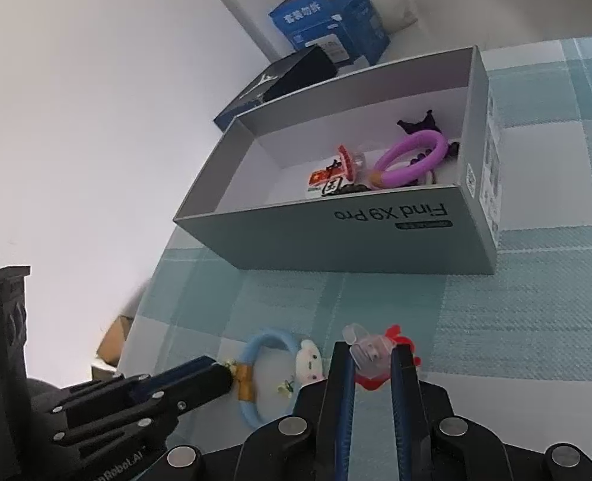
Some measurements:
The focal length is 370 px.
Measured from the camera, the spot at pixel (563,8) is 34.2 in away.
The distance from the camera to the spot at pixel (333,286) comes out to 8.0 in.
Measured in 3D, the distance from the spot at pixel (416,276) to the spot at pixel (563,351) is 3.2 in.
